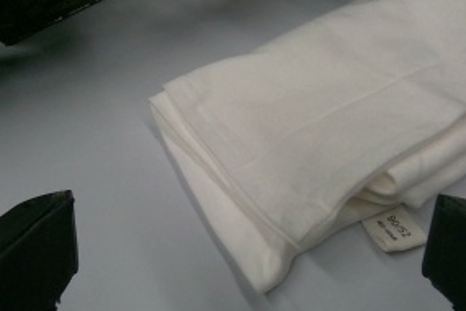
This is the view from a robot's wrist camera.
### Is the small tag at x=393, y=226's width under 0.01 m? Reply YES or NO.
NO

